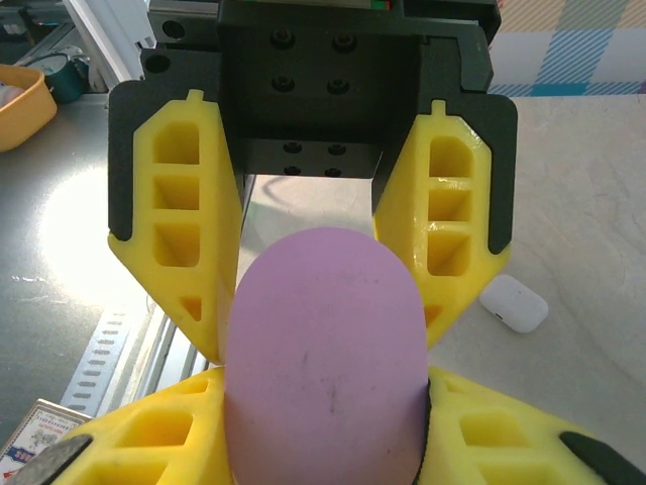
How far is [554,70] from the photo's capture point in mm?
653

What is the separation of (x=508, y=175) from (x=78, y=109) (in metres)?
0.794

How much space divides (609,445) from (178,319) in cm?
8.3

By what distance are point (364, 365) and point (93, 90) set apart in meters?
0.831

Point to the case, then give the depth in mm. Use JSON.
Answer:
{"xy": [323, 364], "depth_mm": 75}

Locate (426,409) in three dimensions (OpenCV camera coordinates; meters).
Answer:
(0.021, 0.032, 0.076)

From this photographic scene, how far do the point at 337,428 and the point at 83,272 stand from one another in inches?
19.14

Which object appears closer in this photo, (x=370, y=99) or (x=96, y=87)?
(x=370, y=99)

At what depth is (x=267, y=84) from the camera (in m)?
0.114

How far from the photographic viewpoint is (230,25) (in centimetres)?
9.7

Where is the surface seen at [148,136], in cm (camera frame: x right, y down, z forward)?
(-3.9, -2.5, 9.1)

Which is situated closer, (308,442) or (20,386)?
(308,442)

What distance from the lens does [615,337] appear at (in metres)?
0.373

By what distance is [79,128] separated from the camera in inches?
25.90

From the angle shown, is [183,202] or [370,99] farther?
[370,99]

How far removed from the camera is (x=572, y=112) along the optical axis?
596mm

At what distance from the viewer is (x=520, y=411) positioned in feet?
0.231

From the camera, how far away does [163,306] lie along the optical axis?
0.090 meters
